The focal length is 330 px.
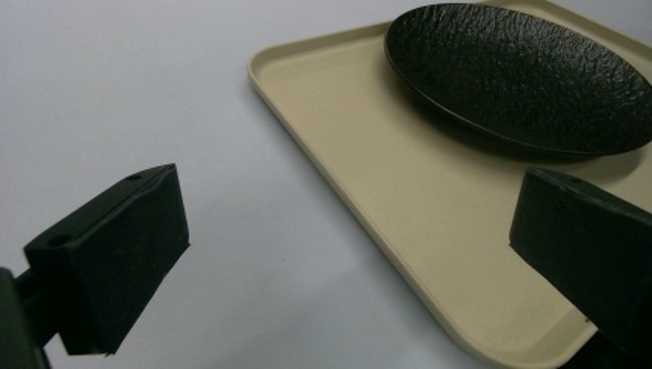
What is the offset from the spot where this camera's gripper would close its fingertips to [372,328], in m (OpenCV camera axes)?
(0.011, 0.064, 0.040)

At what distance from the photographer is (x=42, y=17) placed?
0.937 ft

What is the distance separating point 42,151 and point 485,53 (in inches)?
13.35

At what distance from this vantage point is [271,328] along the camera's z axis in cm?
14.8

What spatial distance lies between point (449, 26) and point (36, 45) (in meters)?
0.35

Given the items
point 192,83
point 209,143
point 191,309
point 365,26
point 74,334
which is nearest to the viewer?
point 74,334

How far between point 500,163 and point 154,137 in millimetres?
230

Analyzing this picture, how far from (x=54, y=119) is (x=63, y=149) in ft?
0.10

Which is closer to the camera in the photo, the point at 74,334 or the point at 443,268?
the point at 74,334

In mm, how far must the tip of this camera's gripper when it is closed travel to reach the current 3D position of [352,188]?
90

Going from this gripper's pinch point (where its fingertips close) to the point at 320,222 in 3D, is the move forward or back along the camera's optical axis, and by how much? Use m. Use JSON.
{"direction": "forward", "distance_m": 0.073}

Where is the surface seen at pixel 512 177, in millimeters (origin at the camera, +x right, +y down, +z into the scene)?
(124, -5, 221)

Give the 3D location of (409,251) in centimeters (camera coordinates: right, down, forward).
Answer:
(4.5, 3.6, 17.8)

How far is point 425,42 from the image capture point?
290 millimetres

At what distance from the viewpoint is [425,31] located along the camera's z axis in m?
0.30

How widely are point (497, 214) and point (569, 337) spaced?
71 millimetres

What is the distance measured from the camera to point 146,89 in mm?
240

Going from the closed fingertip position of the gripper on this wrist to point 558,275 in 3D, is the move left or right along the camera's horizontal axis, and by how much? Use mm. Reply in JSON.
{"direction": "right", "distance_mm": 46}

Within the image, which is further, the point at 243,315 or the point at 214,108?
the point at 214,108

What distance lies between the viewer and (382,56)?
295mm

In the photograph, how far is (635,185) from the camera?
224 mm

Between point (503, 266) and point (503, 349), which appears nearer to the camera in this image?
point (503, 349)

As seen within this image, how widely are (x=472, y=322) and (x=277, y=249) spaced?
0.331 ft

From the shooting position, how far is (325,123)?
234mm

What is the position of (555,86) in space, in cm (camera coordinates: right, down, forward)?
(18.9, -8.1, 27.2)

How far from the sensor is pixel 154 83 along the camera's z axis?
246 millimetres

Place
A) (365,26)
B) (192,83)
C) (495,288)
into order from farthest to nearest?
(365,26), (192,83), (495,288)
